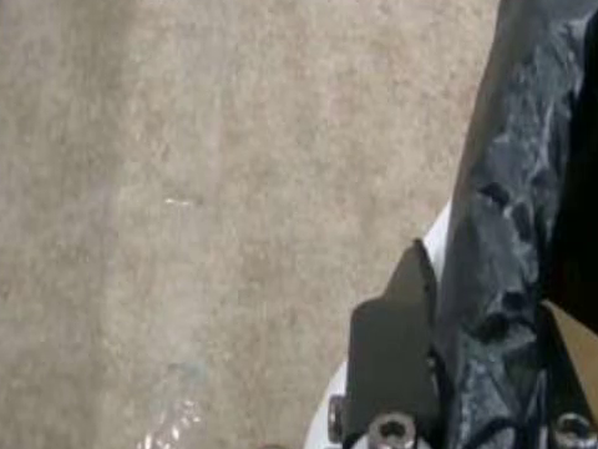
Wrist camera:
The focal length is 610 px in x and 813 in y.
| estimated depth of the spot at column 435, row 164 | 631 millimeters |
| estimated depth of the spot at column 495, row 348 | 102 millimeters |
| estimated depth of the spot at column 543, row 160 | 111 millimeters |
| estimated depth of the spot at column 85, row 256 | 580 millimeters |
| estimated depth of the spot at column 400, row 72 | 692 millimeters |
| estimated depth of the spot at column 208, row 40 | 709 millimeters |
